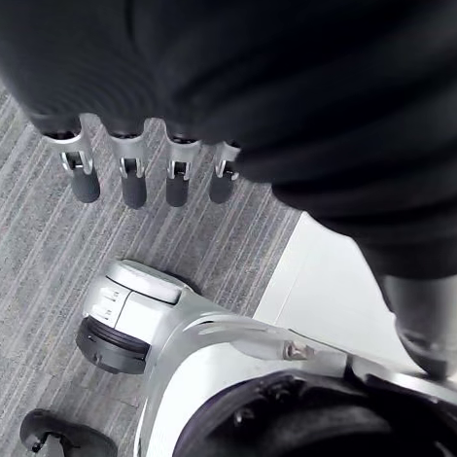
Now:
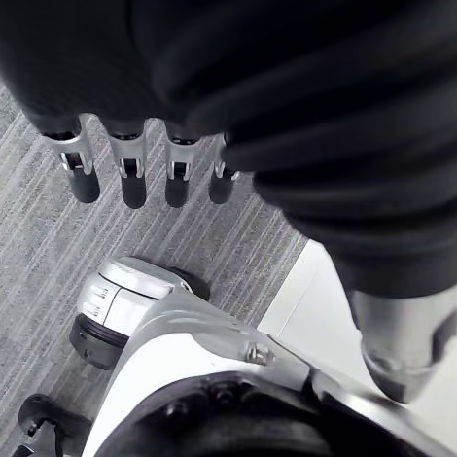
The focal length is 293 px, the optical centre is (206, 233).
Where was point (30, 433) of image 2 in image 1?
[34, 449]
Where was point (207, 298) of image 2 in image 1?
[204, 295]
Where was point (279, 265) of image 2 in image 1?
[267, 258]
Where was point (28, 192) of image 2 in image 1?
[10, 203]
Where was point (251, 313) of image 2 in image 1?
[244, 306]
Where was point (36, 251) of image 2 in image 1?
[23, 263]
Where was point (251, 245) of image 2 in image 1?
[239, 240]
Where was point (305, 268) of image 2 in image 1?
[293, 258]
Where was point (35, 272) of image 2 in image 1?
[24, 285]
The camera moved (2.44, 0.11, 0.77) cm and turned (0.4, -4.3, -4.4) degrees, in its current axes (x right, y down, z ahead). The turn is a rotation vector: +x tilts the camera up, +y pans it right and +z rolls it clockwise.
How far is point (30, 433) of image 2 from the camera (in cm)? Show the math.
In image 1: (34, 449)
Lens distortion: small
Corrected for the turn = (34, 449) rotated by (-0.4, 4.3, 4.4) degrees = (46, 431)
Disparity in x = 46 − 30 = 16 px
Pixels from centre = 46 − 206 = -160 px
Depth = (focal length × move right − pixels from centre × move ahead) / disparity = (293 × 2.44 − (-160) × 0.77) / 16 = (714.92 − (-123.2)) / 16 = 838.12 / 16 = 52.4 cm
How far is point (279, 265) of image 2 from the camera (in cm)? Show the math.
In image 1: (267, 258)
Lens distortion: small
Corrected for the turn = (267, 258) rotated by (-0.4, 4.3, 4.4) degrees = (288, 266)
Disparity in x = 288 − 279 = 9 px, too small to triangulate
Depth ≈ 66.9 cm
